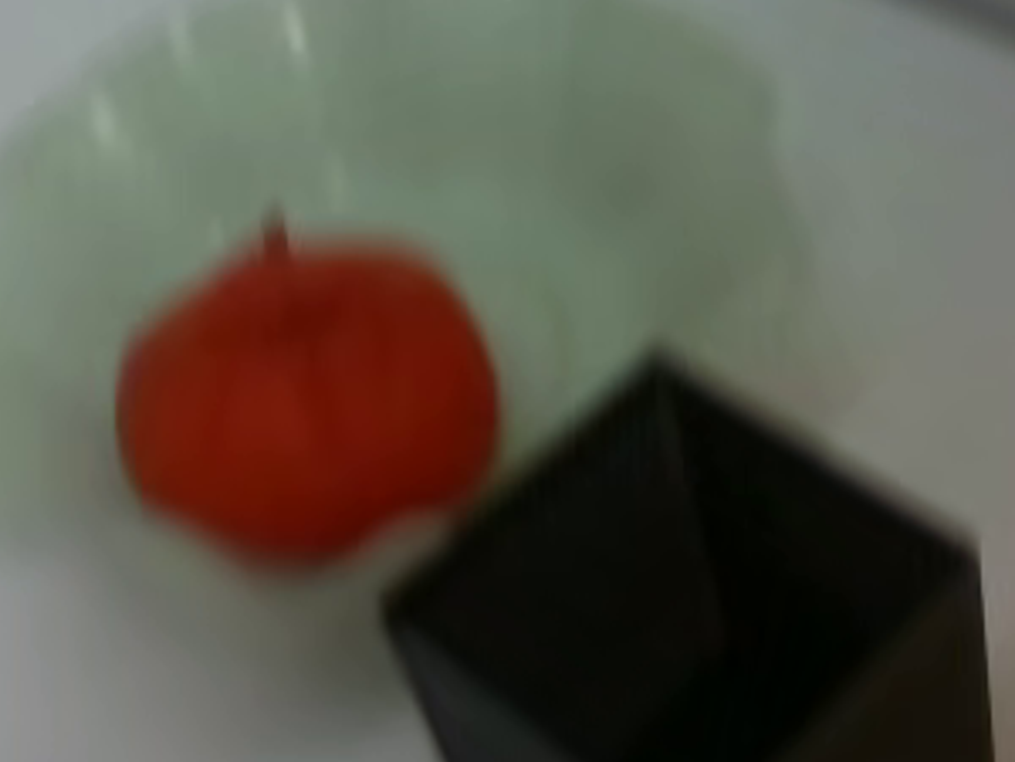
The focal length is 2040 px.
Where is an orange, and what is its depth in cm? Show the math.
Position in the image: (306, 391)
Opposite edges: (177, 522), (454, 289)
Apparent span = √((454 − 177)² + (522 − 289)²) = 362 px
Physical span ≈ 8.2 cm
Depth = focal length × physical span ÷ apparent span = 2040 × 8.2 ÷ 362 = 46.2 cm
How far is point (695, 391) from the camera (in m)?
0.371
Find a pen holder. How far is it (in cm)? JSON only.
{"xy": [705, 695], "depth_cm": 43.4}
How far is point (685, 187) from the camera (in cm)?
51.2
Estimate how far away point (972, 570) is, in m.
0.332
